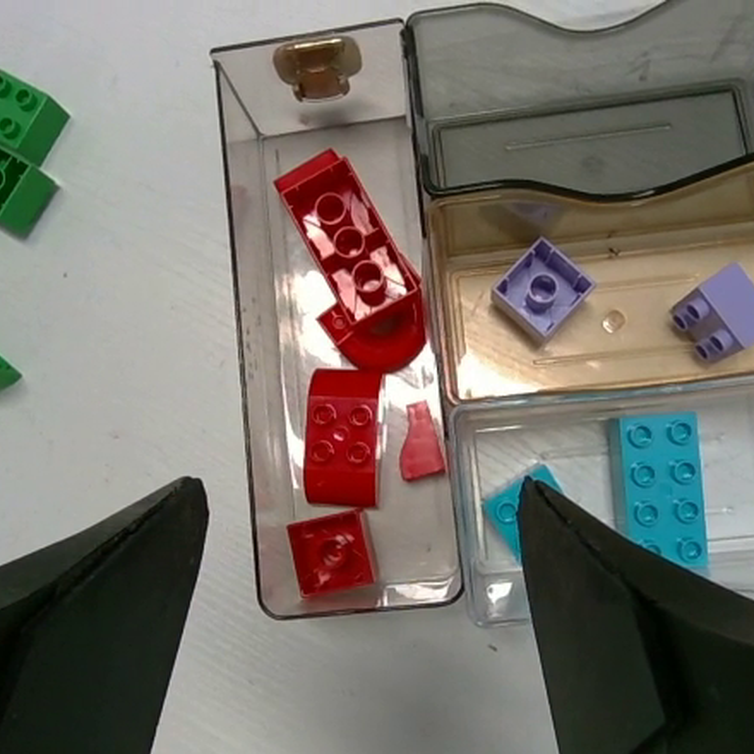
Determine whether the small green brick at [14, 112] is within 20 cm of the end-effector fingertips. no
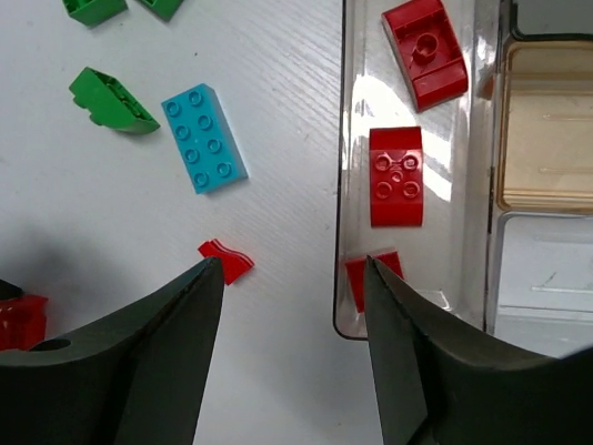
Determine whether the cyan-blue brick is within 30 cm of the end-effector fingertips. yes
